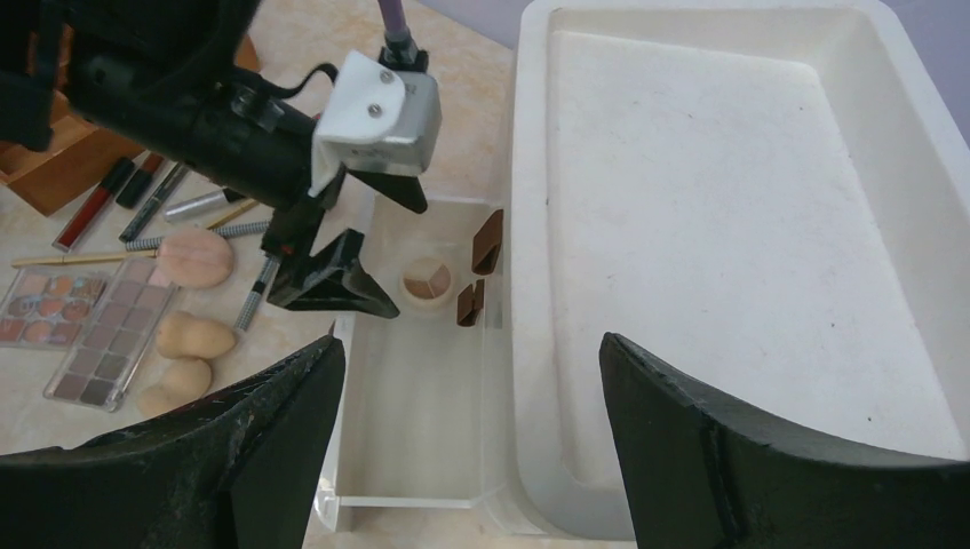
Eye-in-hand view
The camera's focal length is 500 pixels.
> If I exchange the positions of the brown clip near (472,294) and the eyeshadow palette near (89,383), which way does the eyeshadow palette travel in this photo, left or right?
right
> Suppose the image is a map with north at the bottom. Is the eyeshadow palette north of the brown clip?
yes
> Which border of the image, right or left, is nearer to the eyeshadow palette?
left
